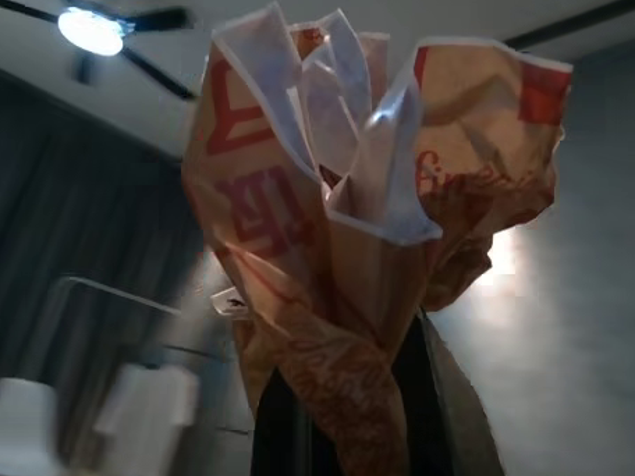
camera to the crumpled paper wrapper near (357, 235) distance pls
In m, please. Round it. 0.07 m.
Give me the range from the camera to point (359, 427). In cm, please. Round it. 7 cm.
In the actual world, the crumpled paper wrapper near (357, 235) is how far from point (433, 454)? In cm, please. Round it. 3 cm.
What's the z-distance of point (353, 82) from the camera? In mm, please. 96 mm.
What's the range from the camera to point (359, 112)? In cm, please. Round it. 9 cm.
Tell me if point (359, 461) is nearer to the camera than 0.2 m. Yes.
